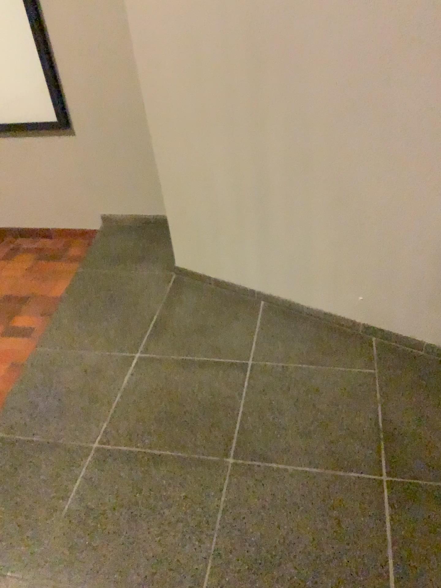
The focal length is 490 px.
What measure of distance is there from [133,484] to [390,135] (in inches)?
65.3

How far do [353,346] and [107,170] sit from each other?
2133mm

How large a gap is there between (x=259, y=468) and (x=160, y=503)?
0.39 metres

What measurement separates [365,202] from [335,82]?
0.50m

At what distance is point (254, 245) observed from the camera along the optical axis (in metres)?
2.58

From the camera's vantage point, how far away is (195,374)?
235 centimetres

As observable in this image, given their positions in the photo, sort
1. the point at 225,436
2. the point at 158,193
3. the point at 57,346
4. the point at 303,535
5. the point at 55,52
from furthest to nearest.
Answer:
the point at 158,193 > the point at 55,52 > the point at 57,346 > the point at 225,436 > the point at 303,535

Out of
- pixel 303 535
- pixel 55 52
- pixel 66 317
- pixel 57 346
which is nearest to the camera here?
pixel 303 535

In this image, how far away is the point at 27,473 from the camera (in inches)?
77.9

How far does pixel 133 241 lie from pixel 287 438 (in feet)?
6.38

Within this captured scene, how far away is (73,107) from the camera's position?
3.25 meters

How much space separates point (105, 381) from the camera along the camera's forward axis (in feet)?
7.75

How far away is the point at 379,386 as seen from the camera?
217 centimetres

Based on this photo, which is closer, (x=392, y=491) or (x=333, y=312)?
(x=392, y=491)

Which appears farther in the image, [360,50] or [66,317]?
[66,317]

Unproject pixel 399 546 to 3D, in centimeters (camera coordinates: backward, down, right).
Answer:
(-161, 85, 59)

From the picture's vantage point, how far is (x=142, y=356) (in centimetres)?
248

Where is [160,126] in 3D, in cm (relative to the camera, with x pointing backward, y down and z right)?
(-252, -83, -30)

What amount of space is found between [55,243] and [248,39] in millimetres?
2413

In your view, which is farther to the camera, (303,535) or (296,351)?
(296,351)

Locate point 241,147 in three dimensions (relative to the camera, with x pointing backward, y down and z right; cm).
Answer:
(-229, -66, 10)

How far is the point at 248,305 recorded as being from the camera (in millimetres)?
2721

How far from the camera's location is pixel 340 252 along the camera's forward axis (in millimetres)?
2297
